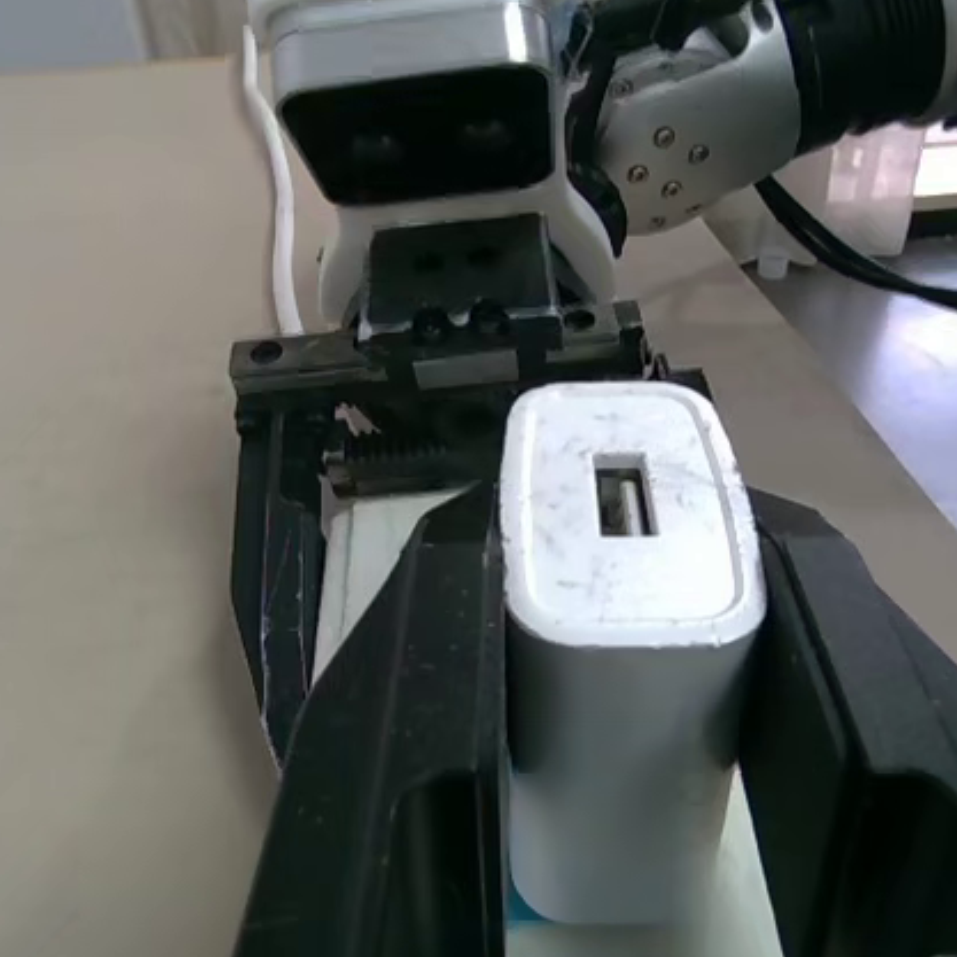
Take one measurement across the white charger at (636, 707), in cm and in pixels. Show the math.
Actual span: about 5.9 cm
Edges: (627, 381), (643, 922)
Span in the image = sqrt((643 - 627)^2 + (922 - 381)^2) = 541 px
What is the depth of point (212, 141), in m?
0.46
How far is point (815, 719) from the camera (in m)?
0.07
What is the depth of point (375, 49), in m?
0.13
